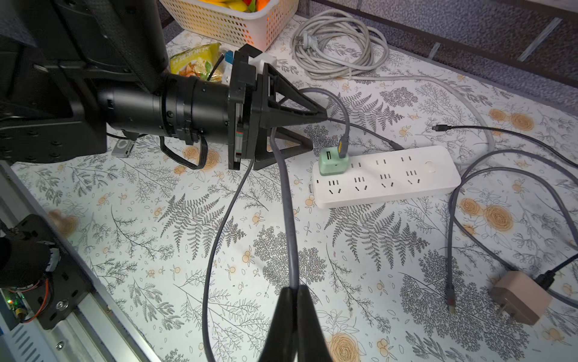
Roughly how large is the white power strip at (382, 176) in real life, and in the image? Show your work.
Real size ≈ 23.1 cm
Endpoints: (313, 186), (456, 167)
Size in the image = sqrt((456 - 313)^2 + (186 - 167)^2) = 144 px
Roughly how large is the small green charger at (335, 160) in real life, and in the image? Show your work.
Real size ≈ 4.6 cm
Endpoints: (318, 162), (349, 159)
Size in the image = sqrt((349 - 318)^2 + (162 - 159)^2) = 31 px
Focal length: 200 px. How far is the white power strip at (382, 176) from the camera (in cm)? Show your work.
Depth = focal length * real size / size in the image = 200 * 23.1 / 144 = 32.1 cm
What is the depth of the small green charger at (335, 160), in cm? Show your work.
Depth = focal length * real size / size in the image = 200 * 4.6 / 31 = 29.7 cm
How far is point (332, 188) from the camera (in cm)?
32.7
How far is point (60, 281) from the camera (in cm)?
31.4
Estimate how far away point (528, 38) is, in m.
0.379
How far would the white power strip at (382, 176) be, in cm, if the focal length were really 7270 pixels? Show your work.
Depth = focal length * real size / size in the image = 7270 * 23.1 / 144 = 1166.2 cm
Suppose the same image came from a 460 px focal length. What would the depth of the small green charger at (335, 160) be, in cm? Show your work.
Depth = focal length * real size / size in the image = 460 * 4.6 / 31 = 68.3 cm
